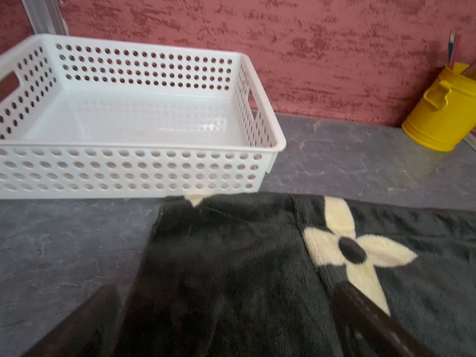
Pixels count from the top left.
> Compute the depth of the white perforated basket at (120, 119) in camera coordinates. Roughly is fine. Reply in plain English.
It's 356 millimetres away.
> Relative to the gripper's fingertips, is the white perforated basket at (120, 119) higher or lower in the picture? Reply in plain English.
The white perforated basket at (120, 119) is higher in the picture.
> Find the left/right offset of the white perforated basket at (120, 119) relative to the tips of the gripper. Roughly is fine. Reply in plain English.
Estimate: 168 millimetres to the left.
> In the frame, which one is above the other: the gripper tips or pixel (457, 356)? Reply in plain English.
In the frame, the gripper tips are above pixel (457, 356).
